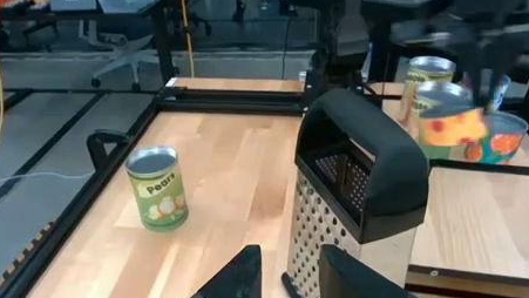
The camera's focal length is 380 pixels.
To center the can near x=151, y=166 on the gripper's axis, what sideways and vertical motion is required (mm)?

Move the gripper 140 millimeters to the left and 77 millimeters down.

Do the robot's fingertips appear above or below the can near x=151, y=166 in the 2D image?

In the 2D image, the robot's fingertips are below the can near x=151, y=166.

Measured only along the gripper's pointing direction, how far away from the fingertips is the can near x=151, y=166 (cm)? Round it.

Approx. 37 centimeters.

